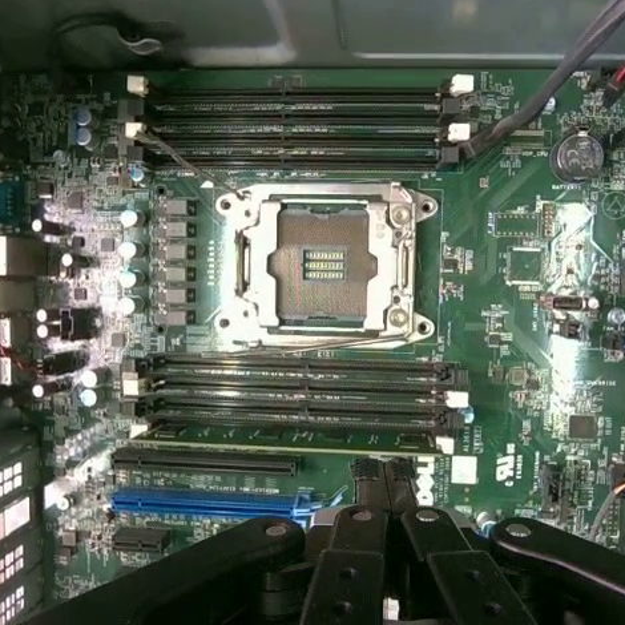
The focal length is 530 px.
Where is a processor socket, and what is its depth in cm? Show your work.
Position in the image: (326, 251)
Opposite edges: (237, 264), (414, 266)
Apparent size = √((414 − 237)² + (266 − 264)²) = 177 px
True size ≈ 8.2 cm
Depth = focal length × true size ÷ apparent size = 530 × 8.2 ÷ 177 = 24.6 cm
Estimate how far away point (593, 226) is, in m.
0.237
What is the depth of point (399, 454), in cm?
22.5
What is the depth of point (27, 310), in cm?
25.4
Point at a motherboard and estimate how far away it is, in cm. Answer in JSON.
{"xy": [287, 291], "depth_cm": 24.6}
